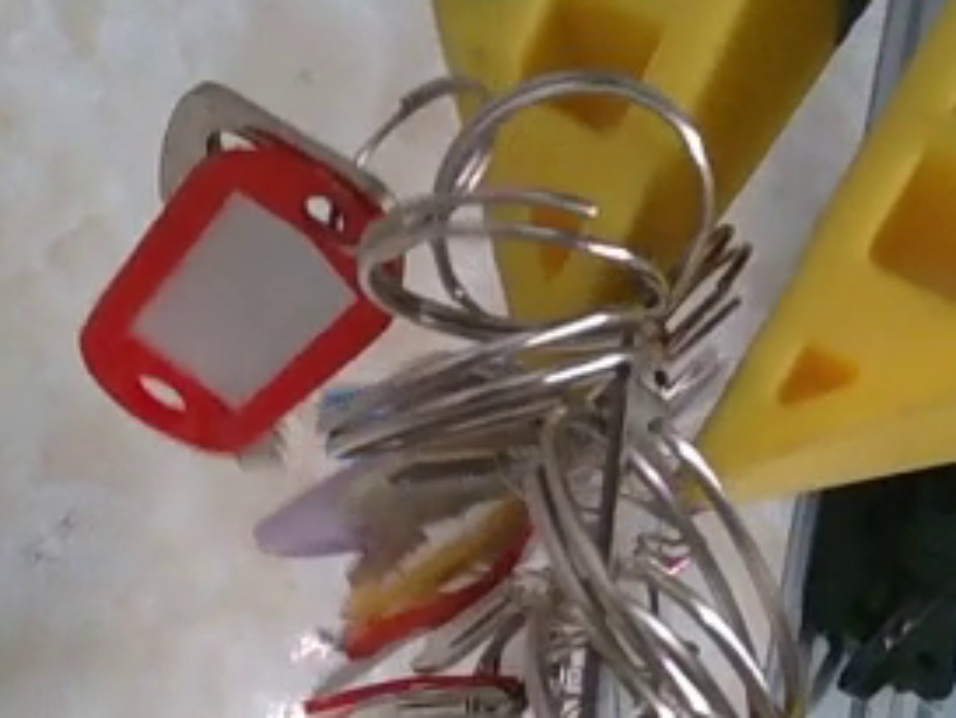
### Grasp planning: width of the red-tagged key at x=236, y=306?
2.1 cm

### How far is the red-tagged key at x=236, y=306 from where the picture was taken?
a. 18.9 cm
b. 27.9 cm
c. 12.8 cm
c. 12.8 cm

